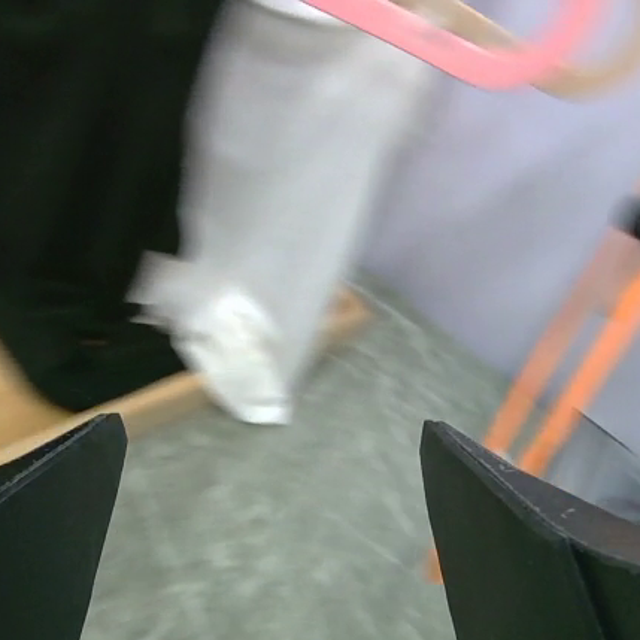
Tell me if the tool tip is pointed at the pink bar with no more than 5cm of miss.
no

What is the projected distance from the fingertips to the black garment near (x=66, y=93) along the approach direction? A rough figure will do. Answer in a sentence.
The fingertips would come level with the black garment near (x=66, y=93) after a forward move of 24cm.

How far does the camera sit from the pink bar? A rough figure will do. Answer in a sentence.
The distance between the lens and the pink bar is 27cm.

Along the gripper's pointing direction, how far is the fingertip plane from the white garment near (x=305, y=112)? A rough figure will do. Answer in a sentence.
The remaining forward travel before the fingers are even with the white garment near (x=305, y=112) is 31cm.

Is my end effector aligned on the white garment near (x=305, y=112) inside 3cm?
no

